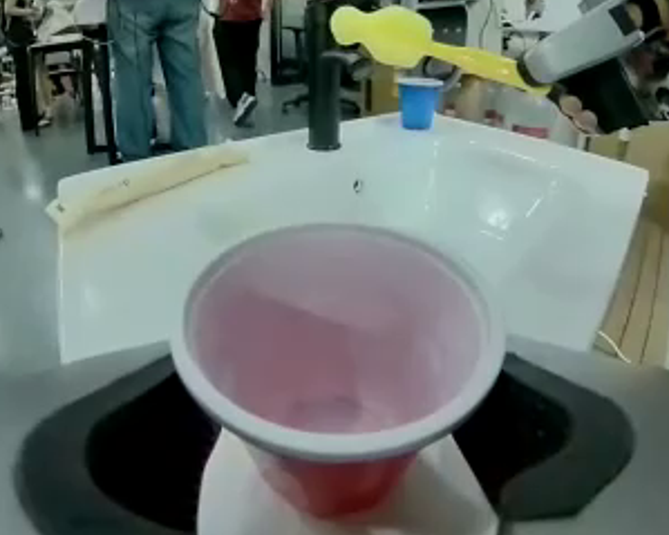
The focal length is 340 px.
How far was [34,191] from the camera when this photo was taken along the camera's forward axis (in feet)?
4.416

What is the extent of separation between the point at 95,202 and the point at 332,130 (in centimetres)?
27.3

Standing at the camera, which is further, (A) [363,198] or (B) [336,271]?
(A) [363,198]

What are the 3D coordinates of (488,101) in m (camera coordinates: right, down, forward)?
(0.952, -0.964, 1.761)

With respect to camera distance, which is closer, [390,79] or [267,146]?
[267,146]

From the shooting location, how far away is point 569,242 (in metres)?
0.261

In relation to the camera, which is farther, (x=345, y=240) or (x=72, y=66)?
(x=72, y=66)

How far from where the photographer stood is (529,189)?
0.346 metres

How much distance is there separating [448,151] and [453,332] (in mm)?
412

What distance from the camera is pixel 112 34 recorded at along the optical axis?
0.960 metres

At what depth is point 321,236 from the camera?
98 millimetres

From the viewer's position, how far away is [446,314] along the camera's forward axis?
93 millimetres

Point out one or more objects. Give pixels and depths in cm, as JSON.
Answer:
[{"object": "pink cup", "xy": [341, 348], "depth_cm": 11.6}]

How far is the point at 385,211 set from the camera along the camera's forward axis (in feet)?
0.992

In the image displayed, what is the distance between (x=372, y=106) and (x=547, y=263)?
8.138 ft

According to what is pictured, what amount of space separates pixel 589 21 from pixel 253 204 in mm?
289

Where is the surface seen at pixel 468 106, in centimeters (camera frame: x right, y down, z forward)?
(81.8, -93.4, 177.4)

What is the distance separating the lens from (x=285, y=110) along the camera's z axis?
2.763 meters
